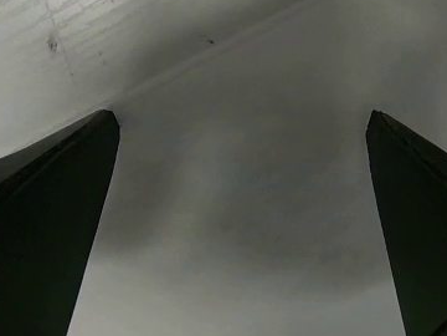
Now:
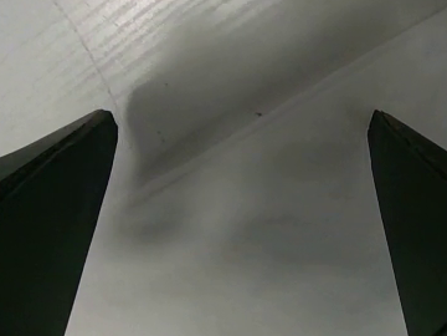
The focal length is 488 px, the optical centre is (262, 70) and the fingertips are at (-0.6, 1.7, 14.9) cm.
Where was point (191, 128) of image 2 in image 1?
[136, 52]
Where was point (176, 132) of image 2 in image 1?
[119, 55]
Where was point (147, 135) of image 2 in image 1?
[86, 55]
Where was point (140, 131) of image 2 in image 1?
[79, 51]
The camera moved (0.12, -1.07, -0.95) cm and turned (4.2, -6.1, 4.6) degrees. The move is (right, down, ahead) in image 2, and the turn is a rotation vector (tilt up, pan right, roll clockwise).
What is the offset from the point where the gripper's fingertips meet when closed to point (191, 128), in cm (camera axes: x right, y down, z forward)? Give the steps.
Match in image 1: (136, 52)
Lens distortion: small
Corrected for the turn = (136, 52) rotated by (-4.2, 6.1, -4.6) degrees = (190, 96)
Disparity in y = 96 - 128 = -32 px
Pixels from centre = 96 - 70 = 26 px
Depth = (focal length × move down - pixels from centre × move ahead) / disparity = (488 × (-1.07) - 26 × (-0.95)) / (-32) = (-522.16 - (-24.7)) / (-32) = -497.46 / (-32) = 15.5 cm
Right of the camera = (x - centre x) × depth / focal length = (191 - 262) × 15.5 / 488 = -2.3 cm
Down from the camera = (y - centre y) × depth / focal length = (128 - 70) × 15.5 / 488 = 1.8 cm
From the fingertips = (right, down, depth) - fingertips = (-2.3, 1.8, 15.5) - (-0.6, 1.7, 14.9) = (-1.7, 0.1, 0.6) cm
Between the fingers? yes
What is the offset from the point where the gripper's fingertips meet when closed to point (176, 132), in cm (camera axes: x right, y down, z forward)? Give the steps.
Match in image 1: (119, 55)
Lens distortion: small
Corrected for the turn = (119, 55) rotated by (-4.2, 6.1, -4.6) degrees = (174, 100)
Disparity in y = 100 - 132 = -32 px
Pixels from centre = 100 - 70 = 30 px
Depth = (focal length × move down - pixels from centre × move ahead) / disparity = (488 × (-1.07) - 30 × (-0.95)) / (-32) = (-522.16 - (-28.5)) / (-32) = -493.66 / (-32) = 15.4 cm
Right of the camera = (x - centre x) × depth / focal length = (176 - 262) × 15.4 / 488 = -2.7 cm
Down from the camera = (y - centre y) × depth / focal length = (132 - 70) × 15.4 / 488 = 2.0 cm
From the fingertips = (right, down, depth) - fingertips = (-2.7, 2.0, 15.4) - (-0.6, 1.7, 14.9) = (-2.1, 0.3, 0.5) cm
Between the fingers? maybe
